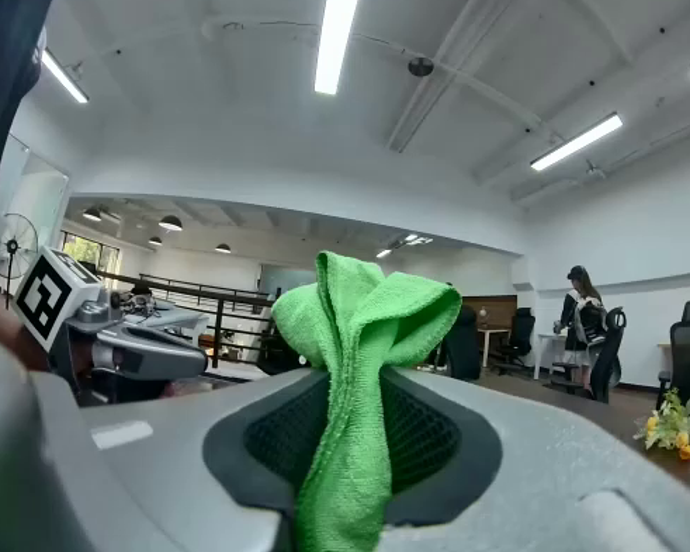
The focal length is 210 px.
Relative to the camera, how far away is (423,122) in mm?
2286

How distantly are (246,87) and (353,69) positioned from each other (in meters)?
1.42

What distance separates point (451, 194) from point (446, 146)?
73.2 centimetres

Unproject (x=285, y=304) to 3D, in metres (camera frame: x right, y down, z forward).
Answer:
(-0.033, 0.016, 0.117)

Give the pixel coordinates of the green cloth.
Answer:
(359, 334)

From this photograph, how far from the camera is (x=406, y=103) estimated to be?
208.8cm

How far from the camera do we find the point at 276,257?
6.51 meters

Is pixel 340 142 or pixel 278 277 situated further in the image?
pixel 278 277

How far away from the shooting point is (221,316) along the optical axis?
226.7 centimetres

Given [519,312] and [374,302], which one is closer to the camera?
[374,302]

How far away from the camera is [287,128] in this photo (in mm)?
2547

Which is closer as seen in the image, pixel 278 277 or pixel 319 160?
pixel 319 160

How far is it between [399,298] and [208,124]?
12.266 feet

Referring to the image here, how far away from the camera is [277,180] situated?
248.0 cm

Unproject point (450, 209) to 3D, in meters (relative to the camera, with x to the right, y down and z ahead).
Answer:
(1.577, -0.983, 2.879)

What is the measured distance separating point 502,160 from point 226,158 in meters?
3.97

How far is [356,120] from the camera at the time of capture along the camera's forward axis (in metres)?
2.50

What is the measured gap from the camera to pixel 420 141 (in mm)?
2628
